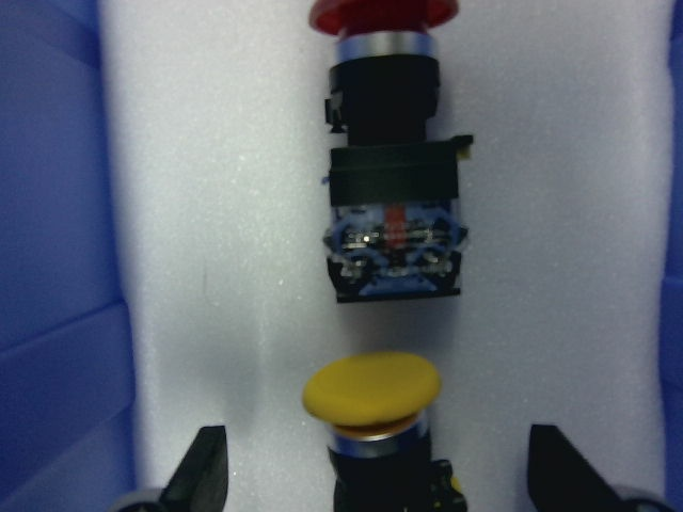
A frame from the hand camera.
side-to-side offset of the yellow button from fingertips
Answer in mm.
left 4
